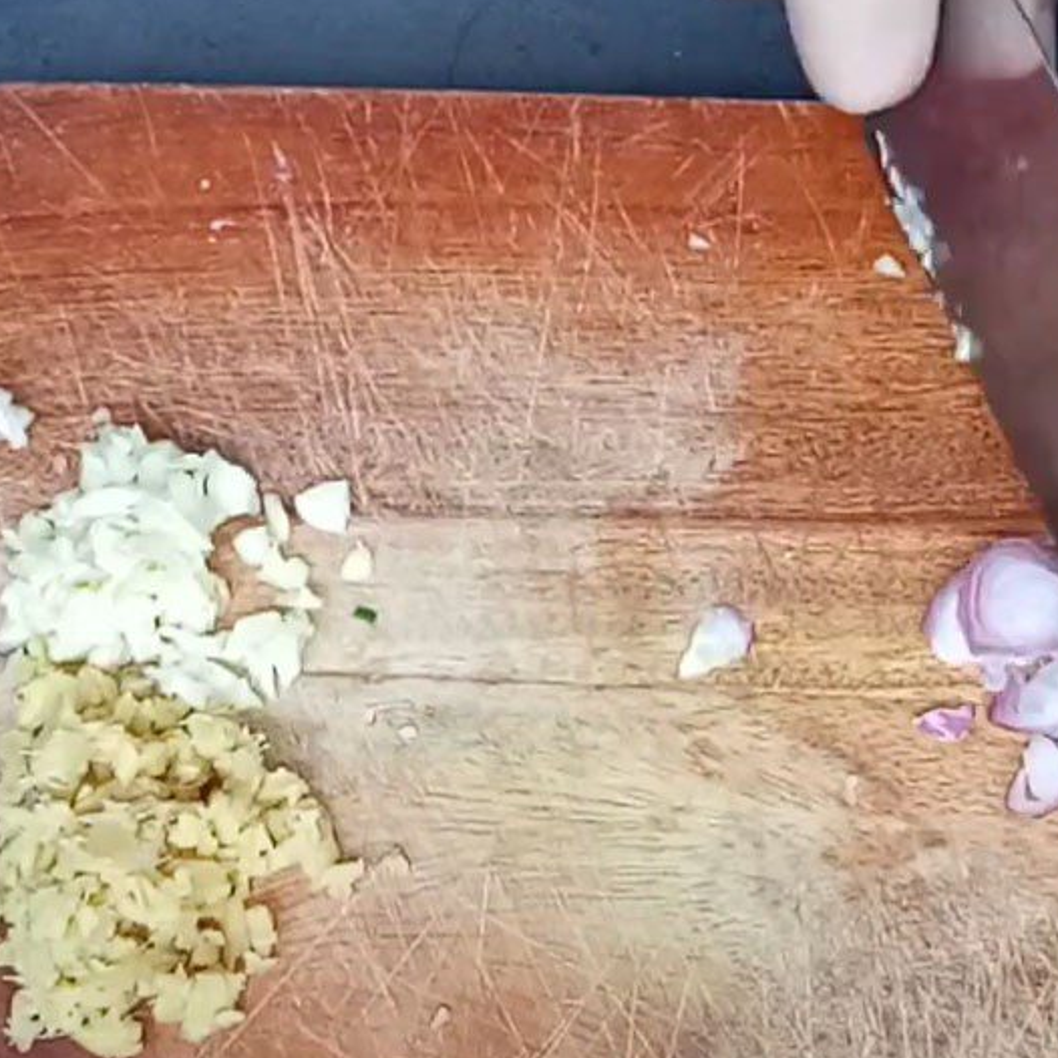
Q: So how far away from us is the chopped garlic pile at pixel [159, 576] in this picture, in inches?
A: 19
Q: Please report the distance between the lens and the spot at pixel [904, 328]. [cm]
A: 51
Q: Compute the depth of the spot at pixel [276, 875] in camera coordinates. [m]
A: 0.48
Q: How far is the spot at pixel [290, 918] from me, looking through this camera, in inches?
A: 19
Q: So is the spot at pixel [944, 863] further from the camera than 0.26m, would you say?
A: Yes
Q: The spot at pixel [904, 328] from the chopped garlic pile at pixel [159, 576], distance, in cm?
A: 11
